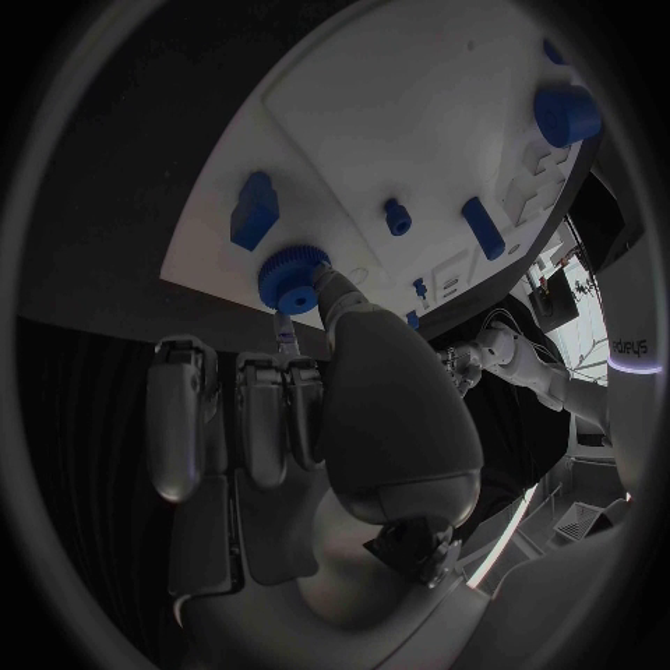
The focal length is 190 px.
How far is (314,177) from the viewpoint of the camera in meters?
0.086

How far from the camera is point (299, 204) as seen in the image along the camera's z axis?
9.7cm

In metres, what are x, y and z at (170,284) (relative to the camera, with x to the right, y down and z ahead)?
(-0.124, -0.031, 0.111)

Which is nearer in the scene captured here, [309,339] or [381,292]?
[381,292]

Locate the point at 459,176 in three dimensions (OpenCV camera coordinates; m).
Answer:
(0.079, -0.078, 0.084)

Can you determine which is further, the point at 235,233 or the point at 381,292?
the point at 381,292

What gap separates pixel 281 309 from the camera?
14.1cm

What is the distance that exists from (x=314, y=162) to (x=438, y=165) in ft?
0.227

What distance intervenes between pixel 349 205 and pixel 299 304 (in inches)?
2.96

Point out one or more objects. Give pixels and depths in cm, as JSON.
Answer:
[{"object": "gear", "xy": [292, 278], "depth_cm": 12.7}]

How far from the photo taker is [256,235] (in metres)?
0.074

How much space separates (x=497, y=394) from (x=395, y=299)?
1294 mm

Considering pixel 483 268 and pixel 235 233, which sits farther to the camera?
pixel 483 268

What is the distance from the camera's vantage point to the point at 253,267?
4.94 inches

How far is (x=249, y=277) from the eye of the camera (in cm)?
13.3

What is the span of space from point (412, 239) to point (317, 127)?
0.099 meters

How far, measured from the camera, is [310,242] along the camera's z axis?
0.124m

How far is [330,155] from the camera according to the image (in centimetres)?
6.5
